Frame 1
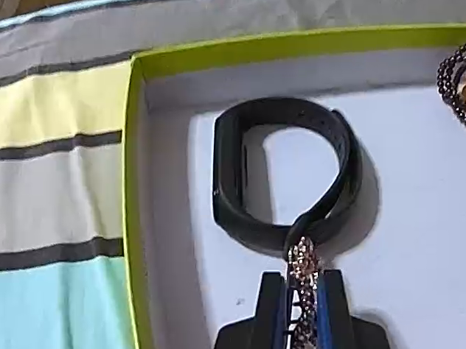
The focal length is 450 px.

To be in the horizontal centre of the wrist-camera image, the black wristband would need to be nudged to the left.
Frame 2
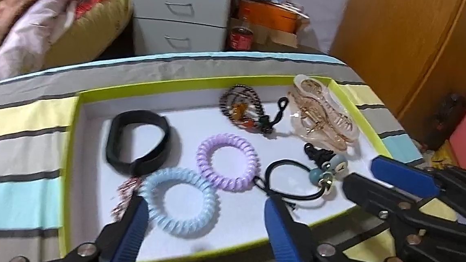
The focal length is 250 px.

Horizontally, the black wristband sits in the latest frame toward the left.
